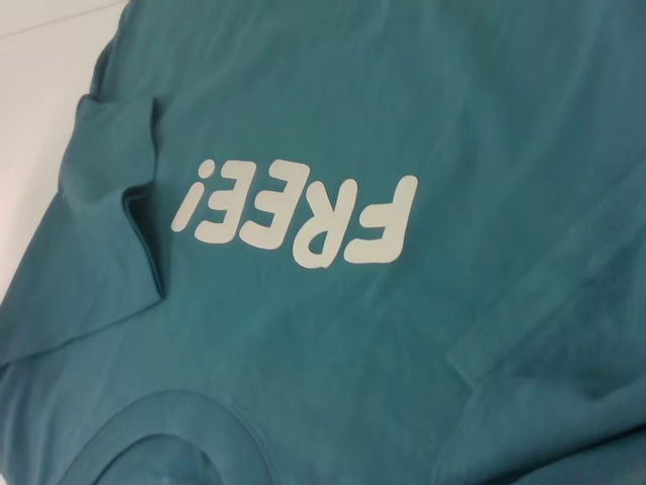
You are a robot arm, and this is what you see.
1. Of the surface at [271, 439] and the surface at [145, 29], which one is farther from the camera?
The surface at [145, 29].
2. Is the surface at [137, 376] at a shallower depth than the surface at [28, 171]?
Yes.
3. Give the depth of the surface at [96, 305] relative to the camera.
Approximately 41.4 cm.
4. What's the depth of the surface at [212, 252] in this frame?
Approximately 37.0 cm.
